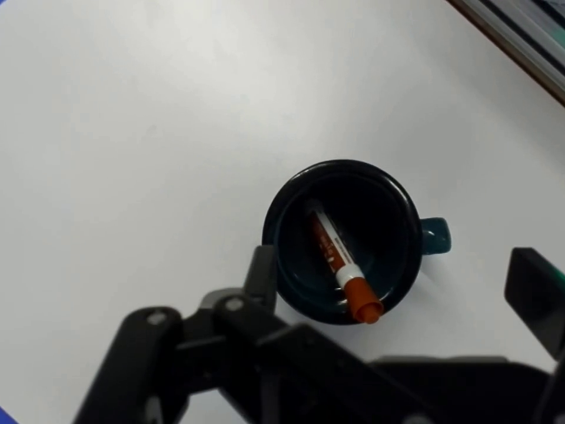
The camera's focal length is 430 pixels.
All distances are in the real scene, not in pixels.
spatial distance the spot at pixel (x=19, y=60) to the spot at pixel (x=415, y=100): 33.6 centimeters
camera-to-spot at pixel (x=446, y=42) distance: 38.3 centimeters
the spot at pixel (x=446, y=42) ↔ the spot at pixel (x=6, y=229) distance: 40.4 centimeters
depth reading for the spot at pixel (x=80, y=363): 34.7 centimeters
